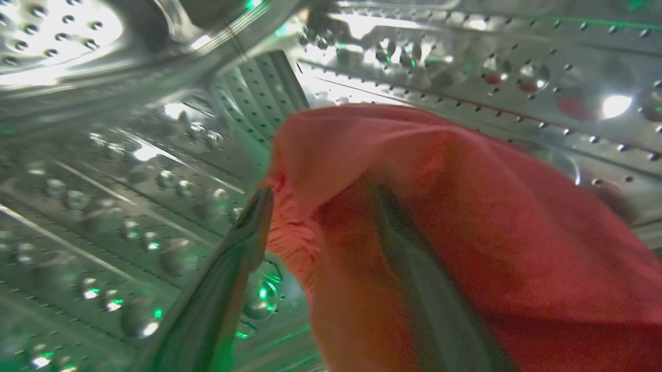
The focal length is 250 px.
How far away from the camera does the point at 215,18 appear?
0.21 m

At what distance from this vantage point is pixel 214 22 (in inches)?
8.53
